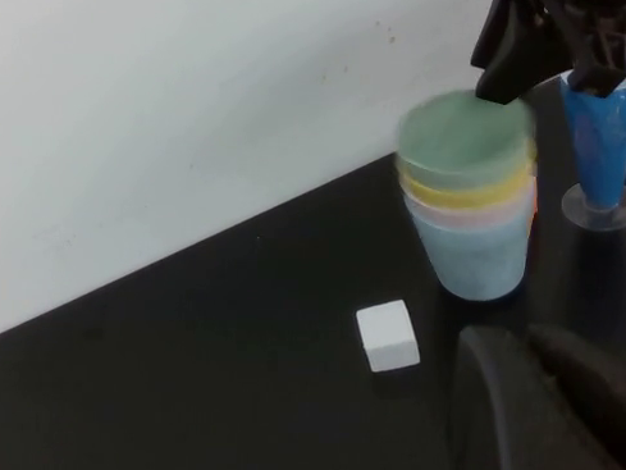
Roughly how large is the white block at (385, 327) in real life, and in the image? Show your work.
True size ≈ 4.4 cm
Edge pixels: (379, 304), (396, 368)
Size in pixels = √((396 − 379)² + (368 − 304)²) = 66 px
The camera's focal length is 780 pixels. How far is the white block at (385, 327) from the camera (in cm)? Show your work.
Depth = focal length × true size / size in pixels = 780 × 4.4 / 66 = 52.0 cm
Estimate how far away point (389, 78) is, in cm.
67.4
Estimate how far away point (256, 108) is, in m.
0.646
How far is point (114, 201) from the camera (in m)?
0.652
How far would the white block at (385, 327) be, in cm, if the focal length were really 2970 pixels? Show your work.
Depth = focal length × true size / size in pixels = 2970 × 4.4 / 66 = 198.0 cm
